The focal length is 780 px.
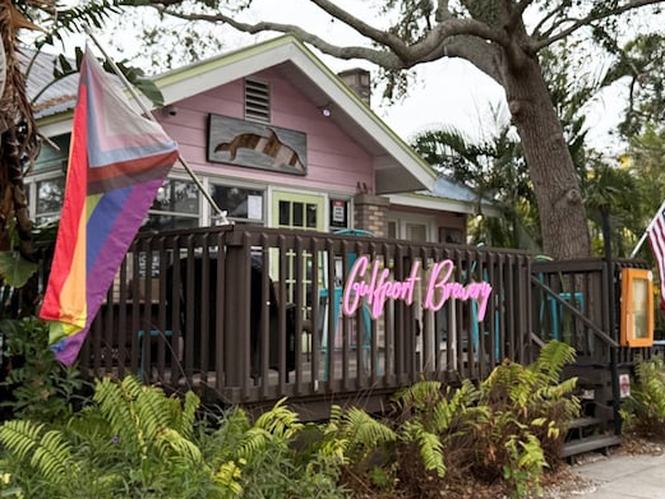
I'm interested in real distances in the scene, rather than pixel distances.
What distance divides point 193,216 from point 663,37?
32.9ft

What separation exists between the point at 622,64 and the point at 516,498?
10.7m

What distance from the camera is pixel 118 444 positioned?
14.6ft

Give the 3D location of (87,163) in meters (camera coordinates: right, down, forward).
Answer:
(-1.54, -0.54, 4.90)

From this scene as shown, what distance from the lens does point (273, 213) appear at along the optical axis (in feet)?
32.1

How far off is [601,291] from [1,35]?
20.8ft

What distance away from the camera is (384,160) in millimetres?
11155

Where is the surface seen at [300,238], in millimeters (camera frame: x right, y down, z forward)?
(-231, -83, 5673)

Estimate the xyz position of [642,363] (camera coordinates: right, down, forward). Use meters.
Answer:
(3.45, 1.26, 8.78)

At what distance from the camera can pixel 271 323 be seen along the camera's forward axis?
19.6ft

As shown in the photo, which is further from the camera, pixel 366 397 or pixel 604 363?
pixel 604 363

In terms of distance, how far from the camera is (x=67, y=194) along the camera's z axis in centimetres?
485

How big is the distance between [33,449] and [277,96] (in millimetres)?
6374

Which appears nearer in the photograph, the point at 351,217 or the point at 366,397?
the point at 366,397

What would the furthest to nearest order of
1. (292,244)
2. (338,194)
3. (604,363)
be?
(338,194) > (604,363) > (292,244)

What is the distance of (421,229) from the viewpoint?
15.4 metres

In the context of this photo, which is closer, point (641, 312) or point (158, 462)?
point (158, 462)

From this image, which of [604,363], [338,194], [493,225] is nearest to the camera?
[604,363]

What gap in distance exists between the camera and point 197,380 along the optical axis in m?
5.46

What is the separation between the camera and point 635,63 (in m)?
14.9

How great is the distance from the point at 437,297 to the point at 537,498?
1744mm

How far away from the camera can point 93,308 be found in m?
4.75

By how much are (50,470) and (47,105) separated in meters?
4.81
